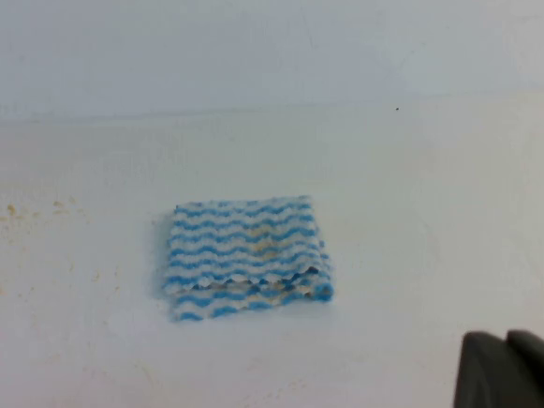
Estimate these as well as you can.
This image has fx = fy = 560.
Measured from the camera, the farther of the point at column 66, row 106 and the cloth located at column 244, row 255 is the point at column 66, row 106.
The distance from the camera to the point at column 498, row 82 is 64.2 cm.
The point at column 264, row 314 has a depth from the camera of 36.4 cm.
Given the point at column 413, row 259 and the point at column 88, row 186, the farther one from the lens is the point at column 88, row 186.
The point at column 262, row 307 appears at a camera distance of 36.7 cm.
The image puts the point at column 159, row 4 at a depth of 53.8 cm.
Straight-line distance, the cloth located at column 244, row 255 to the point at column 264, row 314: 4.9 cm.
